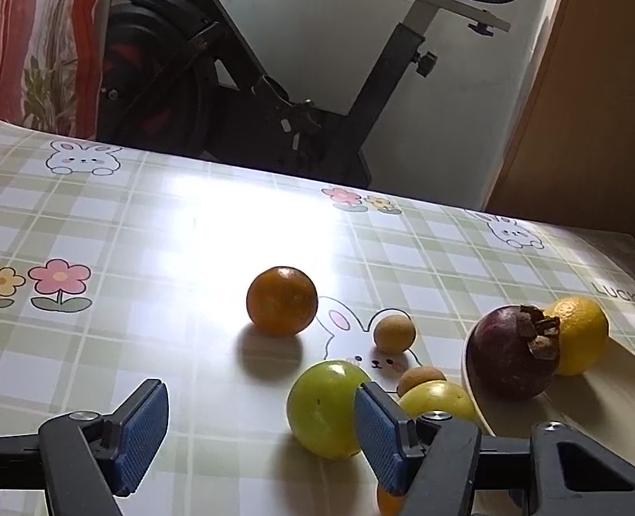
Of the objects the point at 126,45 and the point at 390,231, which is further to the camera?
the point at 126,45

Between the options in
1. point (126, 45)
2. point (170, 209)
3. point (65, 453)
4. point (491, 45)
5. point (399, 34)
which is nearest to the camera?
point (65, 453)

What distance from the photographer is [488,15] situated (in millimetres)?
930

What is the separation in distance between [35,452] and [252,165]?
1.191 m

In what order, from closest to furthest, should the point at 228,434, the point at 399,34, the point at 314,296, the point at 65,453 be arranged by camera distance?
1. the point at 65,453
2. the point at 228,434
3. the point at 314,296
4. the point at 399,34

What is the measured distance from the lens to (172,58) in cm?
113.4

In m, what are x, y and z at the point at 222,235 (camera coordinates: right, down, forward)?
(-0.074, -0.017, 0.408)

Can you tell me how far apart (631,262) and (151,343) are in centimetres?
60.4

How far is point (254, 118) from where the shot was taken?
1156 mm

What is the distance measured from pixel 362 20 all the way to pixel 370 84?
0.354 metres

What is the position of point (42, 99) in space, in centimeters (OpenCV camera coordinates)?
(-50.8, -30.3, 86.9)

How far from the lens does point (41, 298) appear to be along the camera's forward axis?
11.50 inches

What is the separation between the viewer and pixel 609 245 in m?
0.647

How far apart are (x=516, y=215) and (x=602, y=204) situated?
13.9cm

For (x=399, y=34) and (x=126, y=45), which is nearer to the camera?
(x=399, y=34)

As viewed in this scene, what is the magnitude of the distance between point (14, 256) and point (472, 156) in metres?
1.298

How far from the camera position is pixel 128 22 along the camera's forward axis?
1.131m

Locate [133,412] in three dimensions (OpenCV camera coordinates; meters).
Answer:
(-0.041, 0.035, 0.111)

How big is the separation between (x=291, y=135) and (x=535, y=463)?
105.1 centimetres

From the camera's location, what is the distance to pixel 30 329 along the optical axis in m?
0.268

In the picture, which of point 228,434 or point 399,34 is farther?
point 399,34

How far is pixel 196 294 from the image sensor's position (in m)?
0.338

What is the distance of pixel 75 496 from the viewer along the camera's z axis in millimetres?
69
